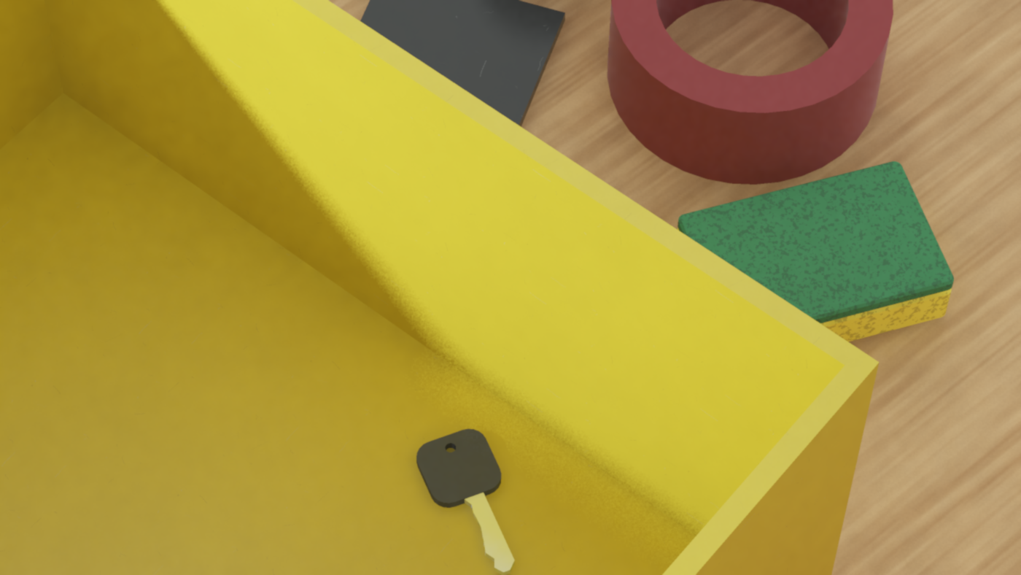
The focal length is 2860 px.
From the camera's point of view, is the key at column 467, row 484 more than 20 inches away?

yes

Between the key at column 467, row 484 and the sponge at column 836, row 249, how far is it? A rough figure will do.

I'd say 7 inches.

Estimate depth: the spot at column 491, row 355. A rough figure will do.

42 inches from the camera.

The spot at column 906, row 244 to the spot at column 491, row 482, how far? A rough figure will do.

Looks like 7 inches.

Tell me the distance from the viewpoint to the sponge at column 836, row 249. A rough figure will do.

Around 43 inches.

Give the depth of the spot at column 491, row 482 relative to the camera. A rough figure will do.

That's 42 inches.

